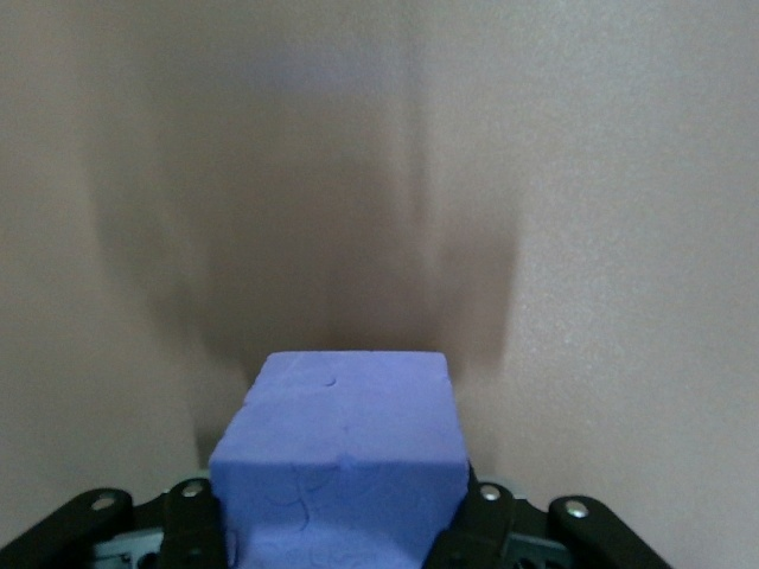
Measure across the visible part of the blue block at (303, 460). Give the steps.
Physical span ≈ 5.9 cm
Endpoints: (211, 460), (467, 460)
Span in the image = 467 - 211 = 256 px
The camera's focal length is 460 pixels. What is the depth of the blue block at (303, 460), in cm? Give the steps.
Depth = focal length · physical span / span in the image = 460 · 5.9 / 256 = 10.6 cm
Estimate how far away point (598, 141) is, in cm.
13.5
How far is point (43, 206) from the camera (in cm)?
16.5
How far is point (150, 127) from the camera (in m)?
0.152
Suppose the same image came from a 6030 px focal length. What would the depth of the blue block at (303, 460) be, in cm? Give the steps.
Depth = focal length · physical span / span in the image = 6030 · 5.9 / 256 = 139.0 cm
